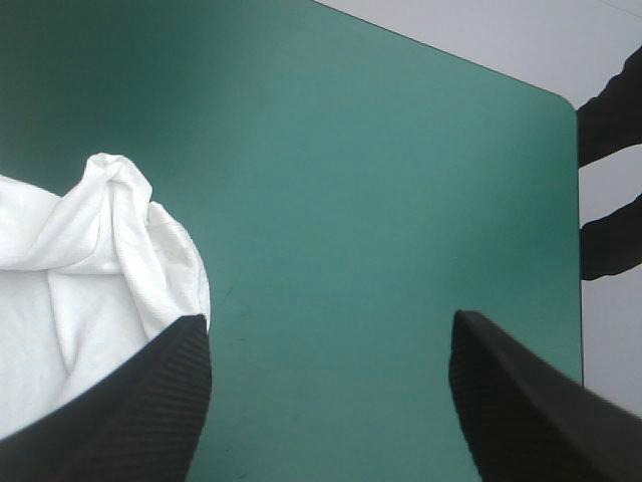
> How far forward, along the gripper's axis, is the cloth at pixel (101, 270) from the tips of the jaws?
Approx. 27.5 cm.
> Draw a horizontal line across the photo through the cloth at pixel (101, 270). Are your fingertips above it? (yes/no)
No.
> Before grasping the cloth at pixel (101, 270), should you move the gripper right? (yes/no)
No.
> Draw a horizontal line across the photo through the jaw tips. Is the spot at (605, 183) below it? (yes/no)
No.
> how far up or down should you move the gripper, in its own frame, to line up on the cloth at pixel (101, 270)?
11.8 cm down.
